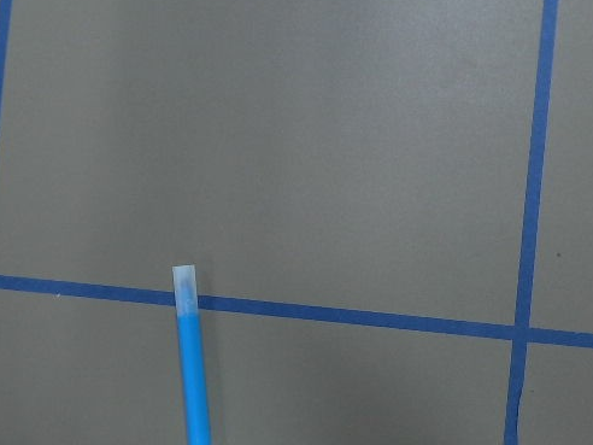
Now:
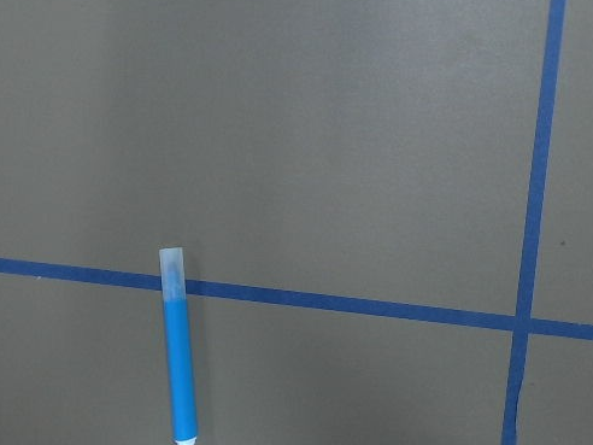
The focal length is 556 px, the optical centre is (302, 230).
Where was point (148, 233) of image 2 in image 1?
[162, 251]
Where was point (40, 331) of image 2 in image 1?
[60, 346]
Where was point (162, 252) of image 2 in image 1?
[175, 269]
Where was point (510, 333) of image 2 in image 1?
[509, 342]
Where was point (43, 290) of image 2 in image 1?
[63, 307]
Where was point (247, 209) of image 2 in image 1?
[256, 227]
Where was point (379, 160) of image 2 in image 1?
[380, 179]
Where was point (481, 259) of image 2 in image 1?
[480, 272]
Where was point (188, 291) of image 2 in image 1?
[200, 306]
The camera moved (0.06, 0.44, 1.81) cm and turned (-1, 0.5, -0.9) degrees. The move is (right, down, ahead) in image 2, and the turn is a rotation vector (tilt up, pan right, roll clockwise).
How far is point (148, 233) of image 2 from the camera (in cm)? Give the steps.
Match in image 1: (162, 251)
Lens distortion: small
Without the rotation = (162, 251) rotated by (1, -0.5, 0.9) degrees = (157, 239)
Shift in x = 157 - 148 = 9 px, too small to triangulate
Depth by eye: about 38.4 cm
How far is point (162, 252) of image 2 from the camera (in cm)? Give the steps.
Match in image 1: (175, 269)
Lens distortion: small
Without the rotation = (175, 269) rotated by (1, -0.5, 0.9) degrees = (169, 257)
Shift in x = 169 - 162 = 7 px, too small to triangulate
Depth by eye: about 37.2 cm
